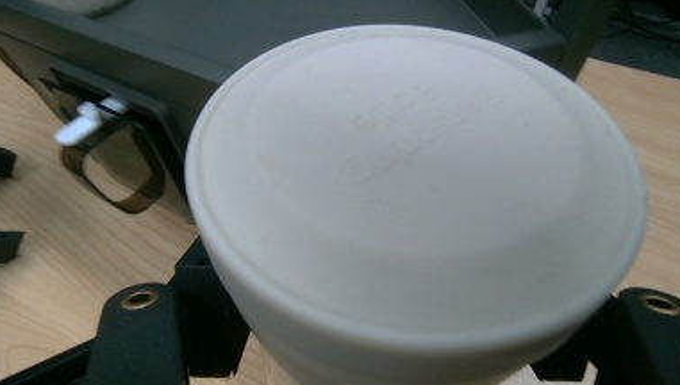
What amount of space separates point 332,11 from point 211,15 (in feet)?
0.190

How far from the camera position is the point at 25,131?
32.5 cm

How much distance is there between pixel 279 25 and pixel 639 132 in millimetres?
275

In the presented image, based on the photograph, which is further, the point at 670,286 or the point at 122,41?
the point at 670,286

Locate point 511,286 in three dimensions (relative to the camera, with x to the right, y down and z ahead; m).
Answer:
(0.025, 0.013, 0.055)

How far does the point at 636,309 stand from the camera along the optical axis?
0.234 ft

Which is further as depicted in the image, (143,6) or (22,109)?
(22,109)

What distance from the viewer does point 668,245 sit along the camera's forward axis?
22.5 cm

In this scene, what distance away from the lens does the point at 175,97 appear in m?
0.141

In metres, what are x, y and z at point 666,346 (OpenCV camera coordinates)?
(0.054, 0.026, 0.064)

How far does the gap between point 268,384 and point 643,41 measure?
1.904m

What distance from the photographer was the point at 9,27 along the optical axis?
179mm

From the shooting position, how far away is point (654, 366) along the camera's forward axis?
2.39 inches

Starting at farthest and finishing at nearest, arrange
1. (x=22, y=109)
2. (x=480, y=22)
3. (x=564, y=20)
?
(x=22, y=109) → (x=480, y=22) → (x=564, y=20)

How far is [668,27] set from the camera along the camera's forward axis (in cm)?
149.9

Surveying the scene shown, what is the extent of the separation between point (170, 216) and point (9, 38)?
11.6 cm

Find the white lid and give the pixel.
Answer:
[416, 179]

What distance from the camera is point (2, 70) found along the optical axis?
38.9cm
